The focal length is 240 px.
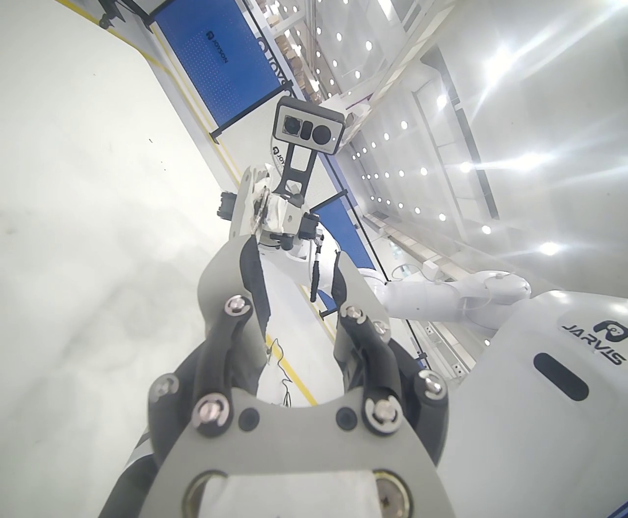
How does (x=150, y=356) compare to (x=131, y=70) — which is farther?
(x=131, y=70)

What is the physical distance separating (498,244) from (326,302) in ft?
13.010

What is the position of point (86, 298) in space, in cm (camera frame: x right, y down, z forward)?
(-21.9, 4.0, 22.3)

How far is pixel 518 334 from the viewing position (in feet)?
1.095

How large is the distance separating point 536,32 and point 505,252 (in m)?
3.778

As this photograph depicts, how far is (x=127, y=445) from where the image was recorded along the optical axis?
19.9 centimetres

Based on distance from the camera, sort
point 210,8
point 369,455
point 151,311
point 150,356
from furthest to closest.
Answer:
point 210,8
point 151,311
point 150,356
point 369,455

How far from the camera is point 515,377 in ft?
0.984

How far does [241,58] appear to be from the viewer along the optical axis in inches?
103.62

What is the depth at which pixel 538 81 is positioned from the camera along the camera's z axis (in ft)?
8.370

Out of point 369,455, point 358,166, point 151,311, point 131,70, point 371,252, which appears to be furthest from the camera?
point 358,166

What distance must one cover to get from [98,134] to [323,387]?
2650mm

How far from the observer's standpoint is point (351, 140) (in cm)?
729.6

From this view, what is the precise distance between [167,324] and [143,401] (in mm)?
97

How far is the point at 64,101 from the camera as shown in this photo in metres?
0.285

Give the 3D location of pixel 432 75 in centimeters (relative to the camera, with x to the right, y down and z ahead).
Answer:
(235.8, -337.1, 412.3)

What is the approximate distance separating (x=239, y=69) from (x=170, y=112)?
9.255 feet

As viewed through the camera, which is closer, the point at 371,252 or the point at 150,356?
the point at 150,356

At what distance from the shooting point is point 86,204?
0.265m

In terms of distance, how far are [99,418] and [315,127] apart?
330 mm

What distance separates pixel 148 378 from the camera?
0.250 metres

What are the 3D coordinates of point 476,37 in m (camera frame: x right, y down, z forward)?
(2.367, -3.058, 2.917)

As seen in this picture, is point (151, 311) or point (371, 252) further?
point (371, 252)
